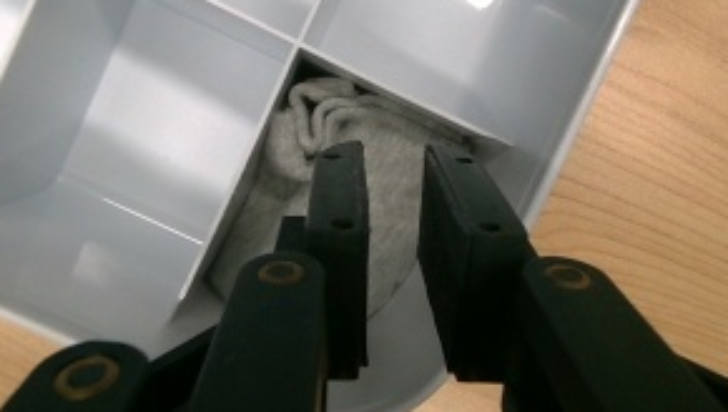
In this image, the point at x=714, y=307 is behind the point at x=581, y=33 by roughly 8.2 cm.
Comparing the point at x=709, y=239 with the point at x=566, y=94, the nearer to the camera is the point at x=566, y=94.
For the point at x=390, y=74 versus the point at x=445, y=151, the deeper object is the point at x=390, y=74.
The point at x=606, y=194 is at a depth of 20.1 cm.
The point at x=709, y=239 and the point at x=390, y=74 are 13.4 cm apart.
